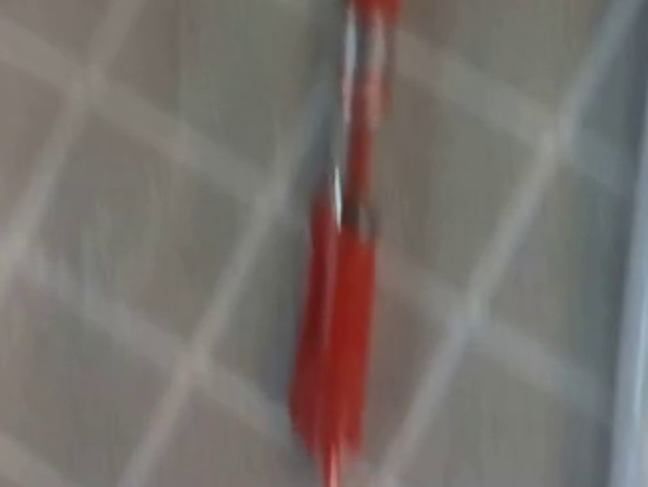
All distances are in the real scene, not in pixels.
the spot at <76, 396> distance from the spot at <453, 460>	85 millimetres
line length the spot at <310, 354> to the spot at <318, 130>	47 millimetres
distance from the spot at <98, 178> to the spot at <549, 28>	103 millimetres
distance from camera to the spot at <549, 28>	242 millimetres
camera range to the spot at <310, 354>	254 millimetres
